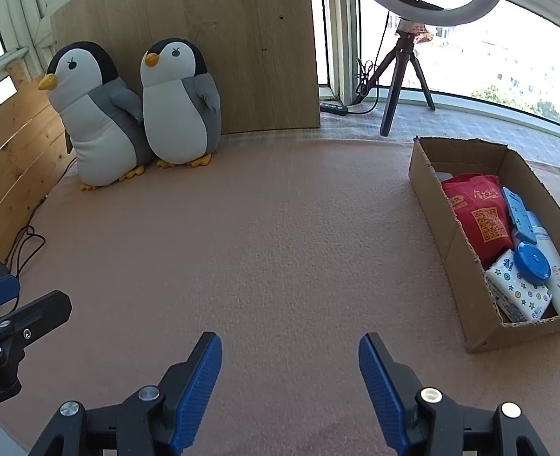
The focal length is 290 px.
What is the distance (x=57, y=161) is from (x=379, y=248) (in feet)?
2.447

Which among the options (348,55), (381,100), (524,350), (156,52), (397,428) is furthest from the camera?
(381,100)

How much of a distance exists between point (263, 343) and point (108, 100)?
17.62 inches

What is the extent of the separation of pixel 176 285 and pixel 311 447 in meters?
0.215

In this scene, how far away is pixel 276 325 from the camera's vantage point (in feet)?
0.825

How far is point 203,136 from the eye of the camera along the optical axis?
1.385 ft

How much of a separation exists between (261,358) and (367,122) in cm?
44.0

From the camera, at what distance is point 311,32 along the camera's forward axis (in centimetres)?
38.6

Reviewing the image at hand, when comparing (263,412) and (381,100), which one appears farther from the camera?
(381,100)

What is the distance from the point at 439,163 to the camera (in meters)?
0.345

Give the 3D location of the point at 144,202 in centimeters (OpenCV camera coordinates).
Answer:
(-21.0, -4.4, 41.2)

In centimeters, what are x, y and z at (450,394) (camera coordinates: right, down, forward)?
(14.5, 13.6, 18.1)

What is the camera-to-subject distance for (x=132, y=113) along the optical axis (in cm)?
41.8

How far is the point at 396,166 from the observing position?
387mm

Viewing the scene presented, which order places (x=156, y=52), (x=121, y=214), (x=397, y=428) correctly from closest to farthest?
(x=397, y=428) < (x=156, y=52) < (x=121, y=214)

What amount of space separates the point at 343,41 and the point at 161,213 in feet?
1.435

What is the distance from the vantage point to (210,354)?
0.097m

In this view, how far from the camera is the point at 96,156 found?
16.52 inches

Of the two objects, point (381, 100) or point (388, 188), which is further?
point (381, 100)

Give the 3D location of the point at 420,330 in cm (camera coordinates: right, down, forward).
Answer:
(12.8, 9.0, 22.7)

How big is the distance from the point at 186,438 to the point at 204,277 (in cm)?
24.3

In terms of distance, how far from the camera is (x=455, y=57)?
470 mm

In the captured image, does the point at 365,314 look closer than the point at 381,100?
Yes
